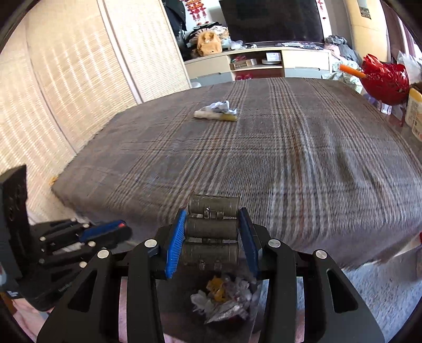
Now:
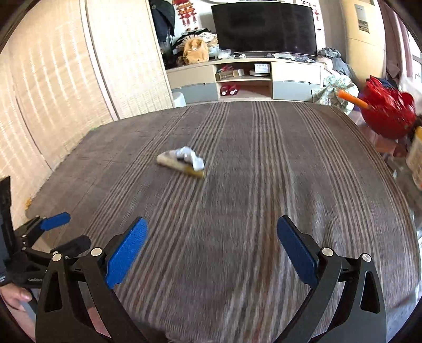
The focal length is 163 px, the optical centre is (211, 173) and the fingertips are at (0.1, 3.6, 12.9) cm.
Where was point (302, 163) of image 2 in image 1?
[312, 111]
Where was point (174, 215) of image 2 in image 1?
[215, 143]
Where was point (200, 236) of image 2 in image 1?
[239, 151]
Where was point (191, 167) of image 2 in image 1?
[226, 114]
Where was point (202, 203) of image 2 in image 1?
[238, 134]
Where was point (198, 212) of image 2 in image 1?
[236, 139]
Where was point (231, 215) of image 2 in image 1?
[262, 138]
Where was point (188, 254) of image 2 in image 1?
[231, 163]
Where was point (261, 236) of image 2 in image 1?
[287, 148]
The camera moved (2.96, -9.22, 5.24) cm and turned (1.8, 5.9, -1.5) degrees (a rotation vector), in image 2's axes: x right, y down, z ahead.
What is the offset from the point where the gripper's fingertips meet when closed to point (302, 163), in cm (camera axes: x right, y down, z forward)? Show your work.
Match in image 1: (312, 111)
Lens distortion: too large to triangulate
Depth ≈ 22.5 cm
Right of the camera ≈ 14.3 cm
Down from the camera ≈ -1.5 cm
From the fingertips = (right, down, depth) - fingertips = (14.3, -1.5, 22.5) - (0.1, 3.6, 12.9) = (14.2, -5.1, 9.6) cm
Would the fingertips close on that exact spot? no
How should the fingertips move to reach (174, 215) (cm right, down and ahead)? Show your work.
Match in image 1: (215, 143)
Lens distortion: small
With the camera's turn undone = (215, 143) rotated by (-1.8, -5.9, 1.5) degrees = (199, 148)
Shift in y = 148 - 215 = -67 px
Pixels from centre = 148 - 173 = -25 px
Depth = (focal length × move down - pixels from centre × move ahead) / shift = (163 × (-9.22) - (-25) × 5.24) / (-67) = (-1502.86 - (-131)) / (-67) = -1371.86 / (-67) = 20.5 cm
Right of the camera ≈ -4.8 cm
Down from the camera ≈ 5.4 cm
From the fingertips = (right, down, depth) - fingertips = (-4.8, 5.4, 20.5) - (0.1, 3.6, 12.9) = (-4.9, 1.8, 7.6) cm
Would the fingertips close on that exact spot? no
